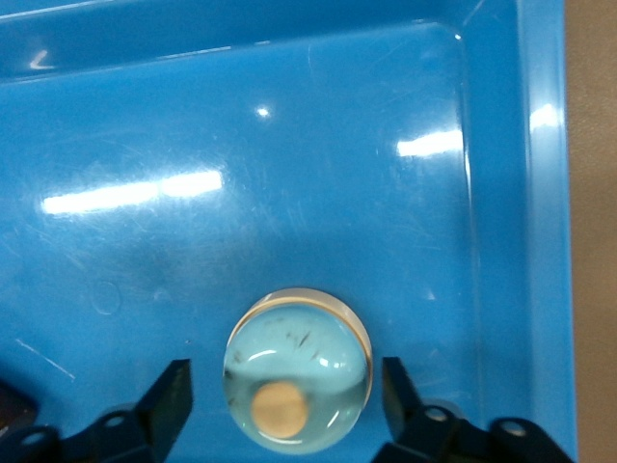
In camera coordinates, the blue bell at pixel (297, 381) has a depth of 132 millimetres.
The tray at pixel (289, 145) lies at roughly 164 millimetres from the camera.
The depth of the spot at (245, 94) is 164 millimetres.
Measured from the camera, the spot at (320, 411) is 133 millimetres away.
The camera is separated from the spot at (36, 448) by 95 millimetres.
